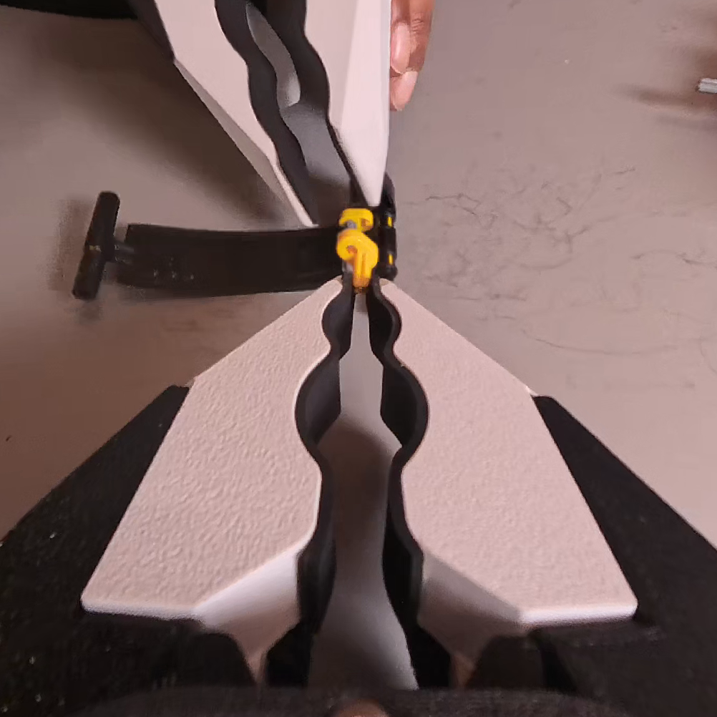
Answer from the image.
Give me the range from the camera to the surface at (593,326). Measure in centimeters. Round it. 18 cm
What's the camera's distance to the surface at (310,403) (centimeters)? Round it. 10 cm
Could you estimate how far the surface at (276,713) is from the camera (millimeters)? 53 mm
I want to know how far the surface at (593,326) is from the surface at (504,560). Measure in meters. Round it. 0.12 m
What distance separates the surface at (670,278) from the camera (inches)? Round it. 7 in
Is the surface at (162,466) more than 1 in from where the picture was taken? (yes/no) yes
